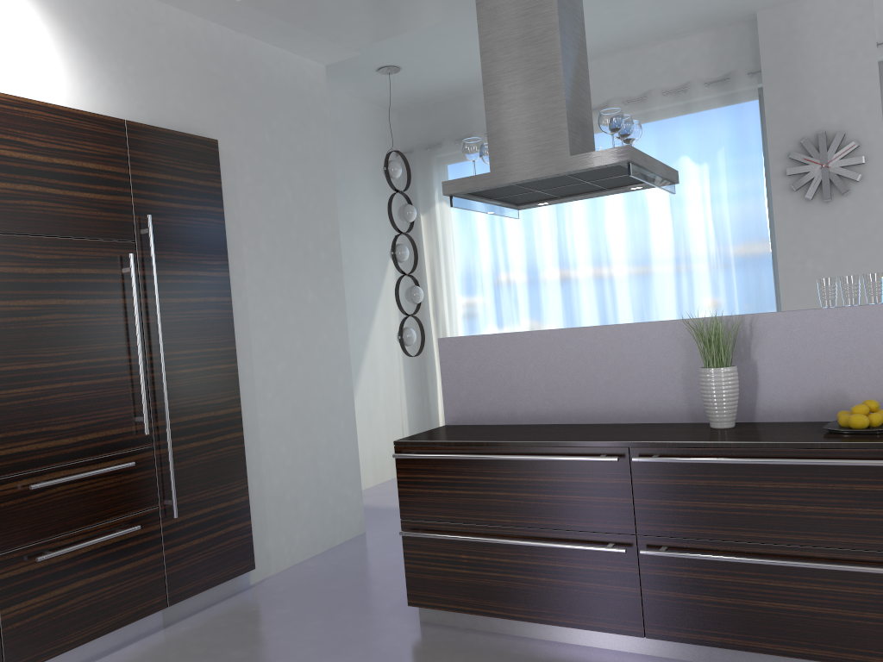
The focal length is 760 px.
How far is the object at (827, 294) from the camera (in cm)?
304.1
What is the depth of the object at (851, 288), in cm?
300.0
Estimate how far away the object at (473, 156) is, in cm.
401.1
